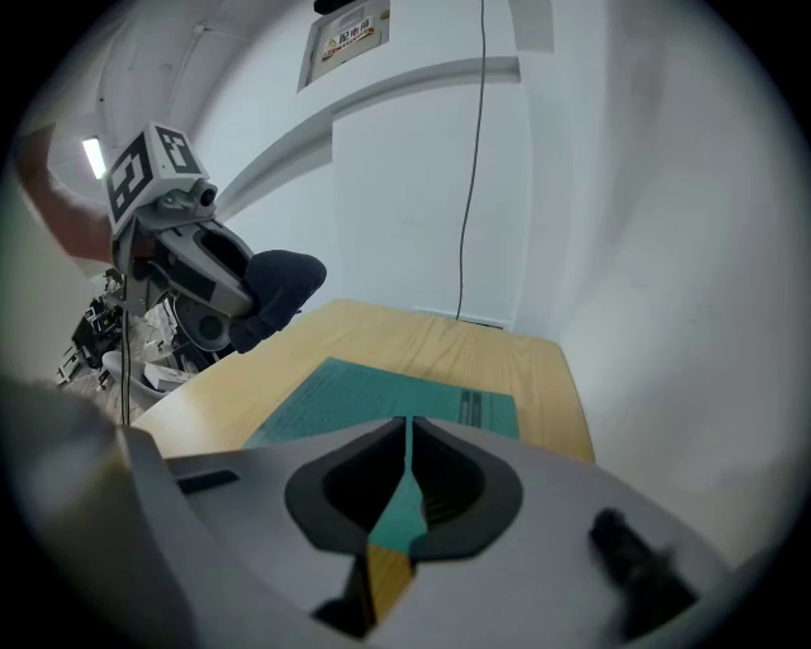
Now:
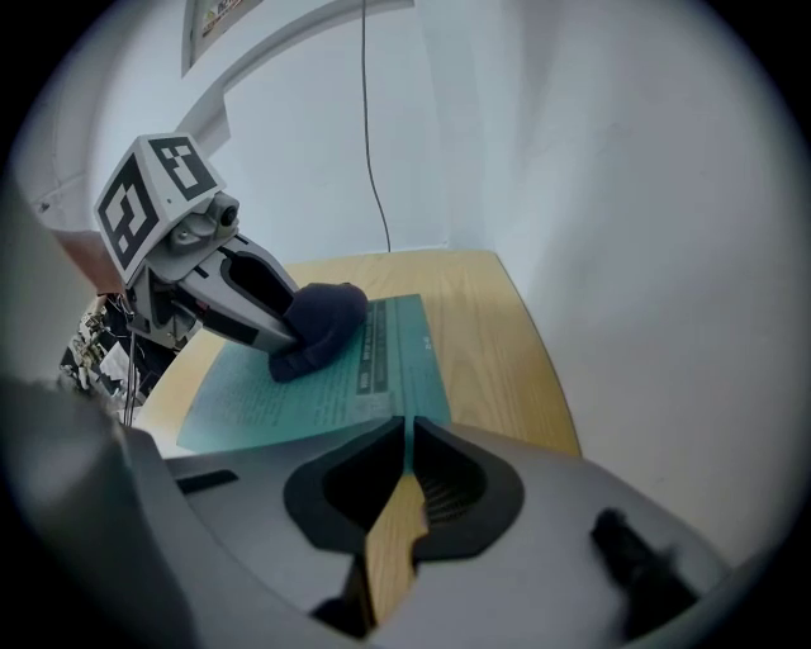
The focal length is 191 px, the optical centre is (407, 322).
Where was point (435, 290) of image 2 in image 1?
[504, 378]
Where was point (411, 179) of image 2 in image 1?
[492, 253]
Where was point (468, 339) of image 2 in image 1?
[532, 438]
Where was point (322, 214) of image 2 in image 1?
[400, 263]
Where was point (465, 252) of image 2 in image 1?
[532, 339]
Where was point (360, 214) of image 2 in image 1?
[436, 273]
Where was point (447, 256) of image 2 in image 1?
[516, 340]
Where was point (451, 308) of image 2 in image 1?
[519, 402]
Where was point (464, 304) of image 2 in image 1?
[531, 401]
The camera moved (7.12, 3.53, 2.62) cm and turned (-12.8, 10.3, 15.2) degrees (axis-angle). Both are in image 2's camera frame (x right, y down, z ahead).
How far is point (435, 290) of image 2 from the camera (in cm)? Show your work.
Match in image 1: (504, 378)
Lens distortion: too large to triangulate
Depth ≈ 29.2 cm
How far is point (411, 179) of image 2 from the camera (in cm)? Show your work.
Match in image 1: (492, 253)
Lens distortion: too large to triangulate
Depth ≈ 45.6 cm
